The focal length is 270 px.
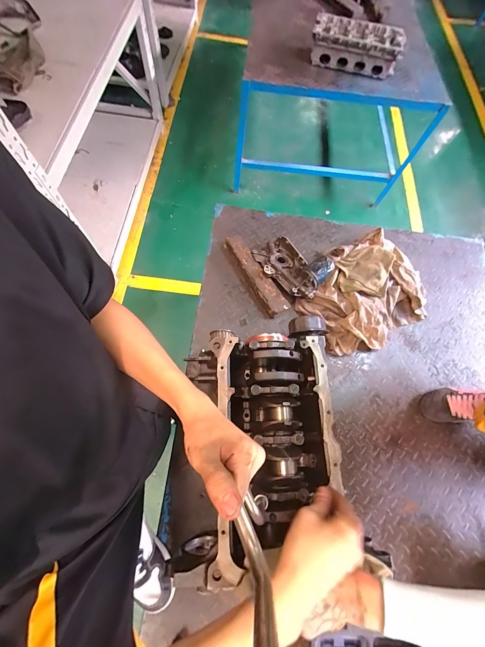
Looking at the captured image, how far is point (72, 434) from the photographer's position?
30.3 centimetres

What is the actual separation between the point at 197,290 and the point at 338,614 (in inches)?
57.45

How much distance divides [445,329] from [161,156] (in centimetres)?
228.0

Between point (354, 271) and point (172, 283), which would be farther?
point (172, 283)

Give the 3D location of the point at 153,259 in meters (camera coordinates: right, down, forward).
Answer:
(-0.608, -0.435, 1.823)

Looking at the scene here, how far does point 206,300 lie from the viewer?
0.907 m

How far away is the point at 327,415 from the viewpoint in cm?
53.1

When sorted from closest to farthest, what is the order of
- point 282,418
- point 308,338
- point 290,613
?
1. point 290,613
2. point 282,418
3. point 308,338

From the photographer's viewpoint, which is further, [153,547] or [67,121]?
[67,121]

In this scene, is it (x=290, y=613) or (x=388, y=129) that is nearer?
(x=290, y=613)

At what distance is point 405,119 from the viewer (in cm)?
184.1

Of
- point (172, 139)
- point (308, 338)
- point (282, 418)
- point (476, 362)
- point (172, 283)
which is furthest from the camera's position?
point (172, 139)

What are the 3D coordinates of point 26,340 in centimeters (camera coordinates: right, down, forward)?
(-19.1, 1.5, 23.7)

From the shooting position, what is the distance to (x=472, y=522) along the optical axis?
0.715 meters

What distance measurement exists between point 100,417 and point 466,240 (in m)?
1.303

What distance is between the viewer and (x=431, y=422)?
797 millimetres

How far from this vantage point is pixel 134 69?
2.061 m

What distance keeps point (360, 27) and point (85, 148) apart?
1807 millimetres

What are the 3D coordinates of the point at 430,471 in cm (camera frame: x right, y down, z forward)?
(53.2, 41.8, 75.8)

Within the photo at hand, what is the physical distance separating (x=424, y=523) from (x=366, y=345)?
0.492m

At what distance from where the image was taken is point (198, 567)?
43.5 cm

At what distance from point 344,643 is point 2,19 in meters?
2.598

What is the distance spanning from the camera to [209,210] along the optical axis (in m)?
1.844
